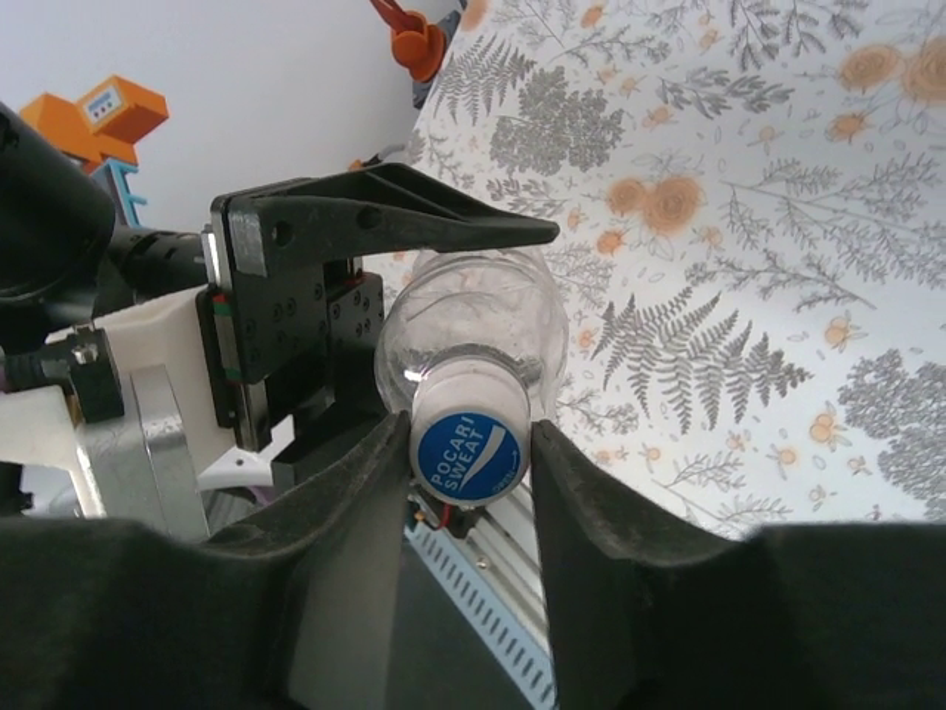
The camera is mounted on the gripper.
Of the cap at pixel column 470, row 413 and the bottle, the one the claw is nearest to is the cap.
